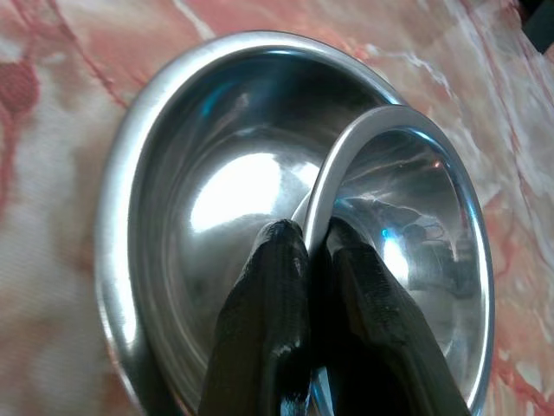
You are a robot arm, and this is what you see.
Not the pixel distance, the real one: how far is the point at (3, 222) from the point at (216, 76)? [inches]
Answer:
about 3.2 inches
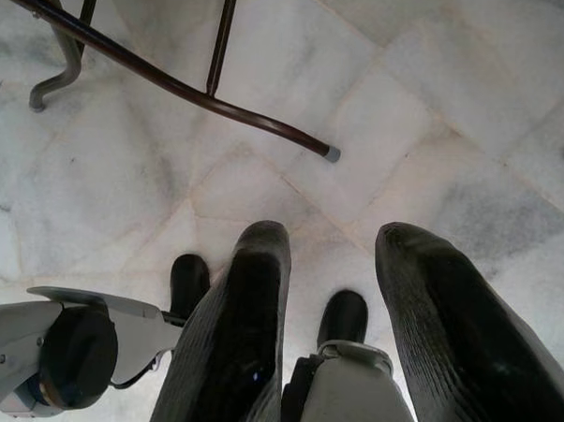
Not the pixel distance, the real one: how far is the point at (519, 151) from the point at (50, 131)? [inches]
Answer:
about 35.2 inches
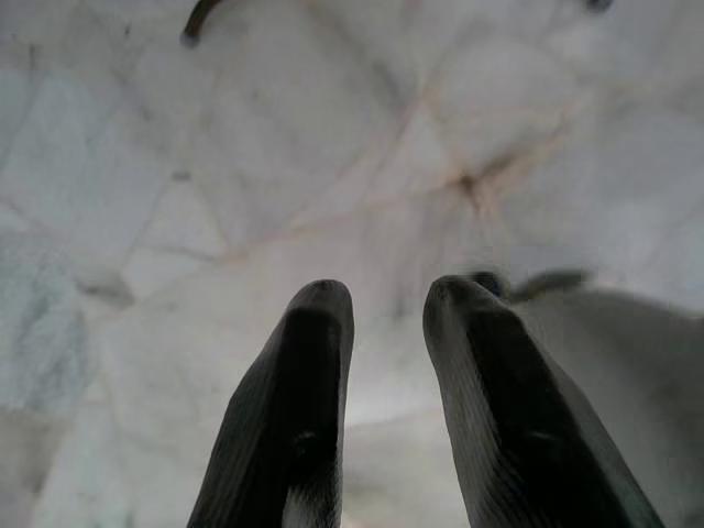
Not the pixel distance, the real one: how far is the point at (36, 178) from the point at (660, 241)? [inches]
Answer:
about 43.1 inches
